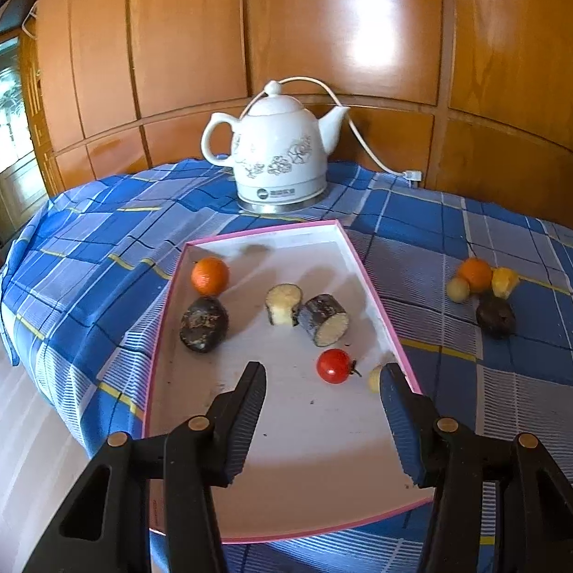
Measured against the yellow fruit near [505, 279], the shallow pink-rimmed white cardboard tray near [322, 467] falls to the left in the image.
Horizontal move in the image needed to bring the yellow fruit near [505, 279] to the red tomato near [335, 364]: left.
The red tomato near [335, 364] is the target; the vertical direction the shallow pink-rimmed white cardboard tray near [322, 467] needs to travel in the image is up.
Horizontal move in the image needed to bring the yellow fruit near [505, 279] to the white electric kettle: left.
